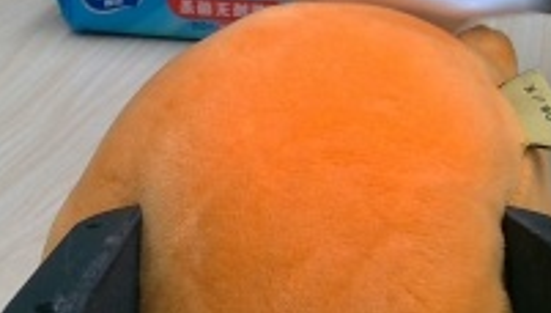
If you stretched a string from the spot at pixel x=522, y=273 straight to the spot at pixel x=478, y=240, how long would it be? Answer in cm.
=> about 0.8 cm
What's the camera depth reading for the spot at pixel x=185, y=234? Answer in cm.
=> about 8.5 cm
how far away is the spot at pixel x=478, y=240 from the camera in this shot
Answer in cm.
=> about 8.5 cm
How far into the scene is the spot at pixel x=398, y=86, counting from the camera? Answer in cm.
=> about 9.5 cm
